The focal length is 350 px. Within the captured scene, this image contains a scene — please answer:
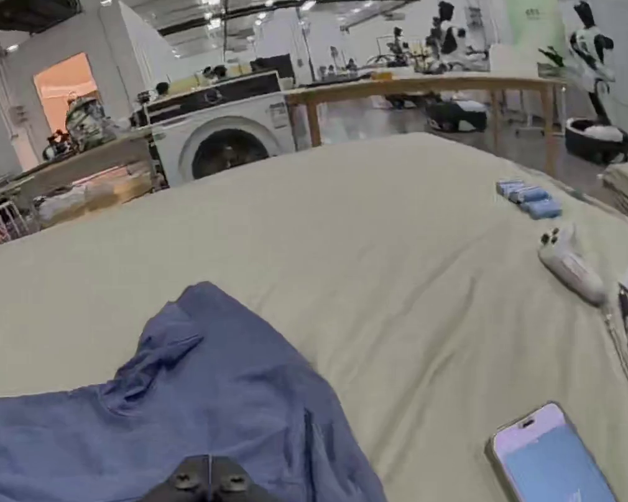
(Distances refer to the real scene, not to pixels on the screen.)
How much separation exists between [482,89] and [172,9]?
7978 mm

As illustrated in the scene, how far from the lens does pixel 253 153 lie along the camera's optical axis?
1.56 metres

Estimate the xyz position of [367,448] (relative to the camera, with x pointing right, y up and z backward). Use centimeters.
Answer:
(4.7, -14.0, -23.2)

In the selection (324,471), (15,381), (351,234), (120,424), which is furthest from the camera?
(351,234)

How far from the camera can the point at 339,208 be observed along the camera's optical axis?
642 millimetres

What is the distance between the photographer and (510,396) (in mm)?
253

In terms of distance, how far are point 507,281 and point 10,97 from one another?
7.21 meters

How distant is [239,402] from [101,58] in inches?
267.25

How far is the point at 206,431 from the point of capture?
24.5cm

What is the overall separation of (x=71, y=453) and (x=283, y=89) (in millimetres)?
1562

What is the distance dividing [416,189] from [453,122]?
12.575 ft

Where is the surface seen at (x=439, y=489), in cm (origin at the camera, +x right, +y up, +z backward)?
(9.6, -15.1, -19.6)

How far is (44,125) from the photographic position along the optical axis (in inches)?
193.55

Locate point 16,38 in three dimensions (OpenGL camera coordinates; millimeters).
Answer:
(-4876, 4255, -4118)

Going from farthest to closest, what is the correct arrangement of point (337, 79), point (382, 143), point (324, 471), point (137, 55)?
point (137, 55) → point (337, 79) → point (382, 143) → point (324, 471)

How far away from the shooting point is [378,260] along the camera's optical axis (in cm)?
46.5

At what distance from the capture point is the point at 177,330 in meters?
0.35

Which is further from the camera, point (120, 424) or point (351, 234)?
point (351, 234)

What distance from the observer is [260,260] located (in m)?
0.51

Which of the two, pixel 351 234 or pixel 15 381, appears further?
pixel 351 234

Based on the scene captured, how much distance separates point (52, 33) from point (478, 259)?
7.24 m

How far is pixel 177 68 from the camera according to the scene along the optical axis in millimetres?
7328

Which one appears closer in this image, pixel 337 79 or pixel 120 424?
pixel 120 424
